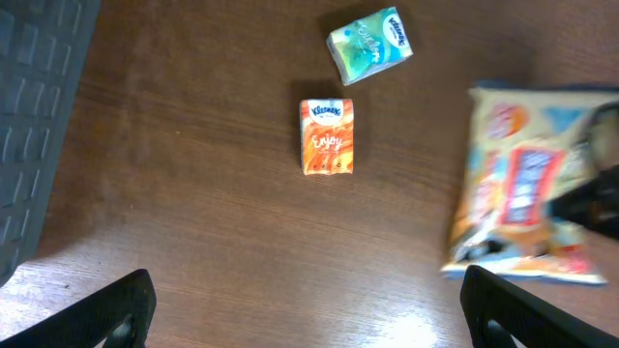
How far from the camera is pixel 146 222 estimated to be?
0.33 meters

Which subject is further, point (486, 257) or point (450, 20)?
point (486, 257)

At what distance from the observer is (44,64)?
251 millimetres

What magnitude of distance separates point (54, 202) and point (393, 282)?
37.0 cm

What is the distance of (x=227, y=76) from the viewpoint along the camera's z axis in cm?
32.4

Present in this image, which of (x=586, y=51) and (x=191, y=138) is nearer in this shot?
(x=191, y=138)

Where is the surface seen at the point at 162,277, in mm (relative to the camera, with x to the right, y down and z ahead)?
(-158, 110, 332)

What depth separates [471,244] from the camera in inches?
14.54

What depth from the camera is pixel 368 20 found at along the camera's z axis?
12.10 inches

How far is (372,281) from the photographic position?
360mm

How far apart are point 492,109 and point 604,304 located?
0.29m

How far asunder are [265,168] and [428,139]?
0.18m

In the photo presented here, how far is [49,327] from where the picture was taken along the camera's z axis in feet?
0.20

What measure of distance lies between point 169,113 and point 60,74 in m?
0.09

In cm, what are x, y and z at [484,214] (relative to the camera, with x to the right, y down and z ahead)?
(20.3, 4.7, 36.7)

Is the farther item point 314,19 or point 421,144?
point 421,144

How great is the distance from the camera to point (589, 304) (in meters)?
0.40

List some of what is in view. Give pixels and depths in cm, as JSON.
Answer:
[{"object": "green tissue pack", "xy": [370, 43], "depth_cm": 30.7}, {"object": "bag", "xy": [523, 193], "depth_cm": 36.6}, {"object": "orange pack", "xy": [327, 137], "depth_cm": 31.0}]
